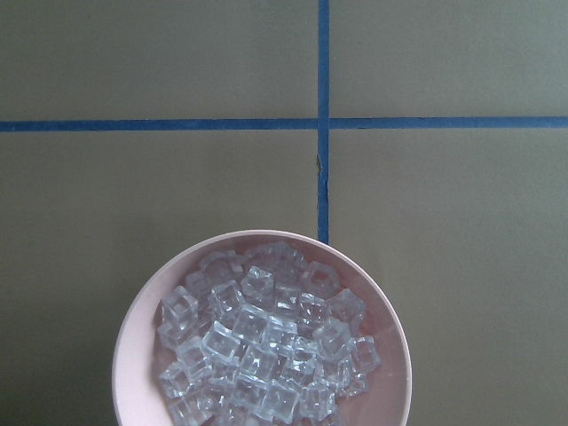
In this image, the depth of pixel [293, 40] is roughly 38.0 centimetres.
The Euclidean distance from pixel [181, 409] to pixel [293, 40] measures 33.3 centimetres.
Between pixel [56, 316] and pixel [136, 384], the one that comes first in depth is pixel [136, 384].
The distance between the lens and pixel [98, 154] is 38.2 centimetres.
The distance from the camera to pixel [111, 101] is 38.3 centimetres.
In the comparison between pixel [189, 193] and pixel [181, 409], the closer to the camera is pixel [181, 409].
